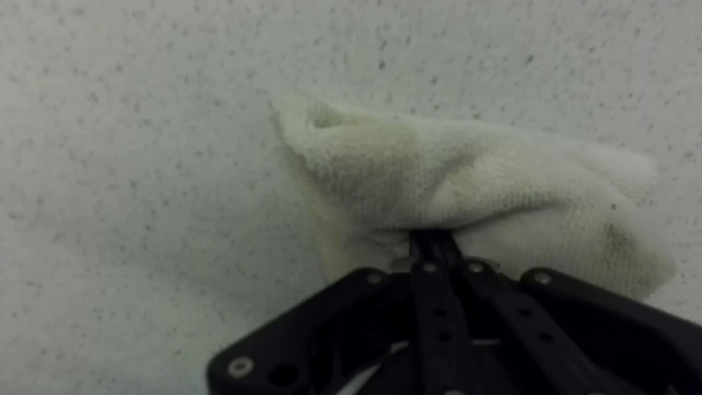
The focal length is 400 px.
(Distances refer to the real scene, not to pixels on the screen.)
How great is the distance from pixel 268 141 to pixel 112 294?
98 millimetres

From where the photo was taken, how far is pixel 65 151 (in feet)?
0.492

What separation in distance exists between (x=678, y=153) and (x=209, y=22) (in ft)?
0.637

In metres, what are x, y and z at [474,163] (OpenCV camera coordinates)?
(0.044, -0.012, 0.146)

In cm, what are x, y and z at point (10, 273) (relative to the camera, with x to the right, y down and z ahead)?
(-14.2, 3.1, 16.7)

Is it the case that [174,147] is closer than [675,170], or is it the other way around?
[174,147]

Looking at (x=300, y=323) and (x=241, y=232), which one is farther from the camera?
(x=241, y=232)

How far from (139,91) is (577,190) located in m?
0.161

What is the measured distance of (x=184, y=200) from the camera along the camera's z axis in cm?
16.1

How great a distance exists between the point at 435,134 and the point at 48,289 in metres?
0.173

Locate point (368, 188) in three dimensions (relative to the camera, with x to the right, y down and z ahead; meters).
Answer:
(0.006, -0.003, 0.147)

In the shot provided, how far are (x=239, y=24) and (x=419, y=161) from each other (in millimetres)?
78

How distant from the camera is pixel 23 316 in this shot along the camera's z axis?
0.576 ft

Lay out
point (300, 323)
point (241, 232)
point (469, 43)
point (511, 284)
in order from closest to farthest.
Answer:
point (300, 323) → point (511, 284) → point (469, 43) → point (241, 232)

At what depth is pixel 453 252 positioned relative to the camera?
0.140 meters

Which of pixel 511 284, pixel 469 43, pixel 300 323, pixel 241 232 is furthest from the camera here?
pixel 241 232

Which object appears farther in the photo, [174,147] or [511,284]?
[174,147]

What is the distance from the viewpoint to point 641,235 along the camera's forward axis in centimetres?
15.0

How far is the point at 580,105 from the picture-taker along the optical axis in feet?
0.522

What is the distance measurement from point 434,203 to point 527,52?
0.066m

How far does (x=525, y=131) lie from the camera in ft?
0.505

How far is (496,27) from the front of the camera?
145 millimetres

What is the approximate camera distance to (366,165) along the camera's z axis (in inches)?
5.60
